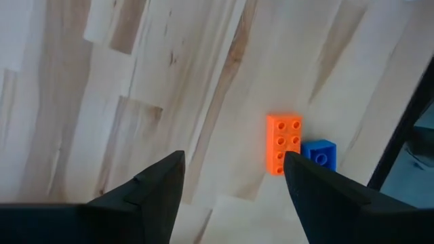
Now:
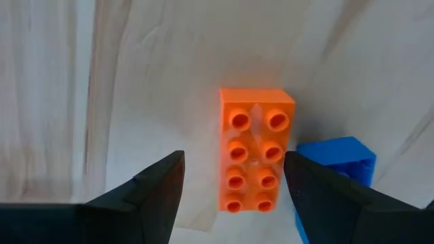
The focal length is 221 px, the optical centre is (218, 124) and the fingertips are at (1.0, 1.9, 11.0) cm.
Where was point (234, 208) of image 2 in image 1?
[280, 171]
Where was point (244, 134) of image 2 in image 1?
[282, 133]
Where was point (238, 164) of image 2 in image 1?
[281, 147]
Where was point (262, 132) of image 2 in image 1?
[290, 131]
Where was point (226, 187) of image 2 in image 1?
[276, 159]
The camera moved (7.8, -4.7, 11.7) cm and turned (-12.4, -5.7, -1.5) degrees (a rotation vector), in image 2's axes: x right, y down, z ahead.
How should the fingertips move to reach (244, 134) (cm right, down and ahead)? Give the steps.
Match in image 1: (282, 133)
Lens distortion: small
With the camera's turn undone = (282, 133) rotated by (12.4, 5.7, 1.5) degrees = (308, 86)
Shift in x = 308 - 244 = 64 px
Pixels from centre = 308 - 218 = 90 px
Depth = (focal length * move right - pixels from centre * move ahead) / shift = (221 * 7.8 - 90 * 11.7) / 64 = (1723.8 - 1053) / 64 = 670.8 / 64 = 10.5 cm
Right of the camera = (x - centre x) * depth / focal length = (244 - 218) * 10.5 / 221 = 1.2 cm
Down from the camera = (y - centre y) * depth / focal length = (134 - 124) * 10.5 / 221 = 0.5 cm
Offset = (right, down, depth) - fingertips = (1.2, 0.5, 10.5) - (1.0, 1.9, 11.0) = (0.2, -1.4, -0.5) cm
Between the fingers? maybe
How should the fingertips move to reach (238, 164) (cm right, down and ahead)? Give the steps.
Match in image 1: (281, 147)
Lens distortion: small
With the camera's turn undone = (281, 147) rotated by (12.4, 5.7, 1.5) degrees = (306, 101)
Shift in x = 306 - 238 = 68 px
Pixels from centre = 306 - 218 = 88 px
Depth = (focal length * move right - pixels from centre * move ahead) / shift = (221 * 7.8 - 88 * 11.7) / 68 = (1723.8 - 1029.6) / 68 = 694.2 / 68 = 10.2 cm
Right of the camera = (x - centre x) * depth / focal length = (238 - 218) * 10.2 / 221 = 0.9 cm
Down from the camera = (y - centre y) * depth / focal length = (164 - 124) * 10.2 / 221 = 1.8 cm
Offset = (right, down, depth) - fingertips = (0.9, 1.8, 10.2) - (1.0, 1.9, 11.0) = (-0.1, -0.1, -0.8) cm
Between the fingers? yes
